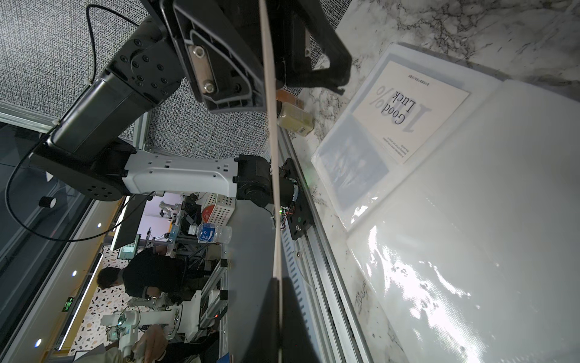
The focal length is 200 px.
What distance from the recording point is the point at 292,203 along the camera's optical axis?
0.47 meters

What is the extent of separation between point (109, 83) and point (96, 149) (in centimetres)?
11.7

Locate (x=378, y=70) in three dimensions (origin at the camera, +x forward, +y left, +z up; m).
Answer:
(0.354, -0.168, 0.172)

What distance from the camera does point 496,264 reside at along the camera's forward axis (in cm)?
17.2

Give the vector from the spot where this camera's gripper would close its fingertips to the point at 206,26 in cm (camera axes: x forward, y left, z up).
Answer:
(1.6, 4.2, 12.7)

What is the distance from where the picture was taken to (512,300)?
16.1 centimetres

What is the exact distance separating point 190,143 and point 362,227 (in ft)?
2.10

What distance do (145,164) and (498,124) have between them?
0.48m

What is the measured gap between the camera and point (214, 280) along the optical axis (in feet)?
2.67

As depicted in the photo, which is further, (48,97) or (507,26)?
(48,97)

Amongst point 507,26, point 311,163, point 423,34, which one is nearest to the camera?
point 507,26

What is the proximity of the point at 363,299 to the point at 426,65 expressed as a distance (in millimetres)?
309

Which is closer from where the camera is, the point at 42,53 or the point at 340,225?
the point at 340,225

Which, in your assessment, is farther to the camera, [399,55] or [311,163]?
[311,163]

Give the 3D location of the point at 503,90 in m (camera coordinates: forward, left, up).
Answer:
(0.198, -0.216, 0.078)

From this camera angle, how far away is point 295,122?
1.561 ft

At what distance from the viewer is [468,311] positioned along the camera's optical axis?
0.18 m

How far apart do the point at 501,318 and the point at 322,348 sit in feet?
0.78

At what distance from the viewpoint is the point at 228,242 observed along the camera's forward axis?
828mm

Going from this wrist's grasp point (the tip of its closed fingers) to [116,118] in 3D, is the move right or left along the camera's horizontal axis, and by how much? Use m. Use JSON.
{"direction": "left", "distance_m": 0.214}

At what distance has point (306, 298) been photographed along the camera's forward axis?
37.4 centimetres

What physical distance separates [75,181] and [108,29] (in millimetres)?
384

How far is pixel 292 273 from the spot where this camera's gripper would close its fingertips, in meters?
0.36

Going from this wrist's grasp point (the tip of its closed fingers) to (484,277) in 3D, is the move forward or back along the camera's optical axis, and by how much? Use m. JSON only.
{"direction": "forward", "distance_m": 0.082}

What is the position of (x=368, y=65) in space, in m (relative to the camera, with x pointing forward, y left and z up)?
(0.390, -0.166, 0.198)

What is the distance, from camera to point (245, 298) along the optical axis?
59.7 cm

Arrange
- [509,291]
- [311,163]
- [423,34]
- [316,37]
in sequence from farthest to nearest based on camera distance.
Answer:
[311,163]
[423,34]
[509,291]
[316,37]
